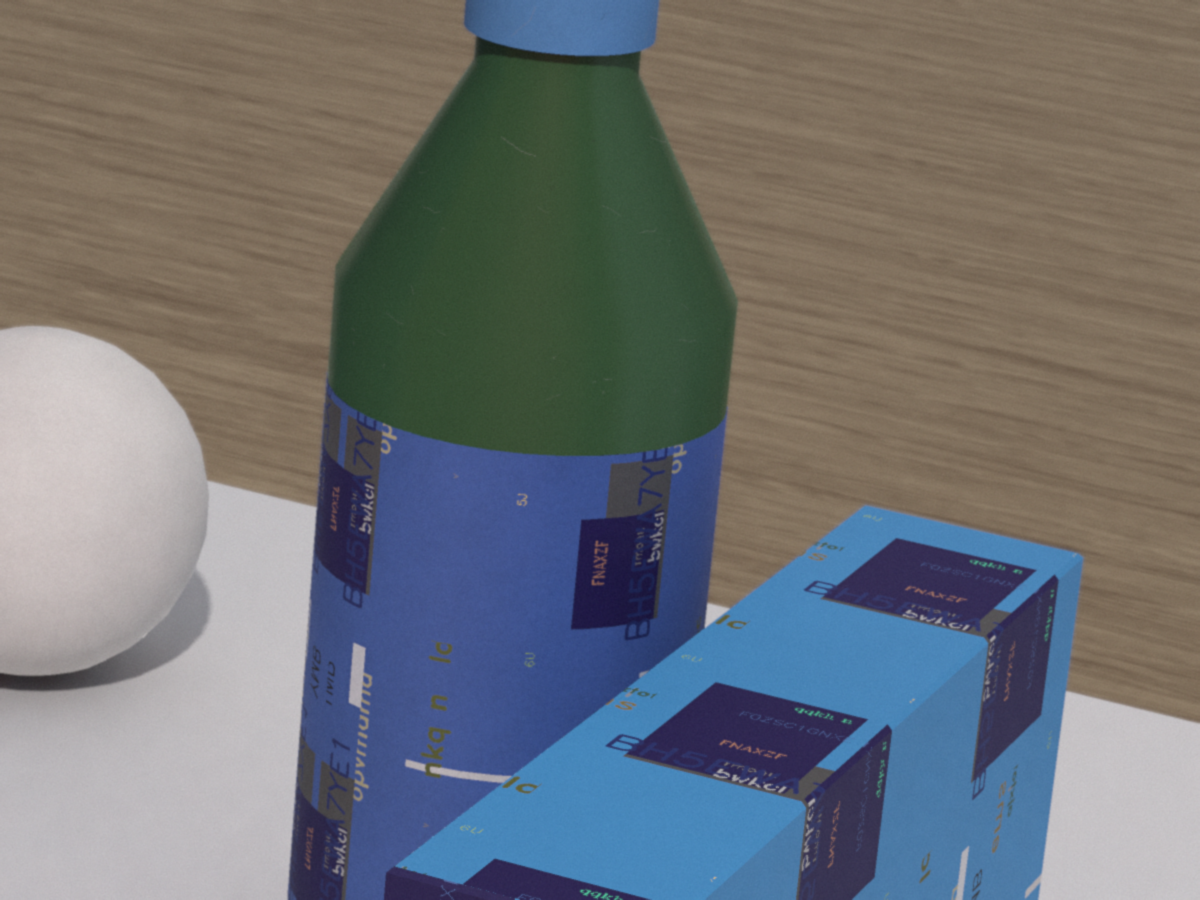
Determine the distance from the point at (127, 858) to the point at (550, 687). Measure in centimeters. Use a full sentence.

Going straight from the point at (127, 858) to the point at (550, 687) covers 12.2 centimeters.

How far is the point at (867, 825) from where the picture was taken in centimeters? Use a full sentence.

The camera sees the point at (867, 825) at a depth of 65.1 centimeters.

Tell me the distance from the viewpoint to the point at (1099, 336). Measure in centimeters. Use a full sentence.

The camera sees the point at (1099, 336) at a depth of 395.8 centimeters.

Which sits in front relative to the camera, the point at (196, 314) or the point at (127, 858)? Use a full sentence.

Between the point at (127, 858) and the point at (196, 314), the nearer to the camera turns out to be the point at (127, 858).

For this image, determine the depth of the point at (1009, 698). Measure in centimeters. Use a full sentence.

In camera coordinates, the point at (1009, 698) has a depth of 70.7 centimeters.

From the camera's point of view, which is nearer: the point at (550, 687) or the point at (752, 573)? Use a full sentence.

Of the point at (550, 687) and the point at (752, 573), the one in front from the camera's view is the point at (550, 687).

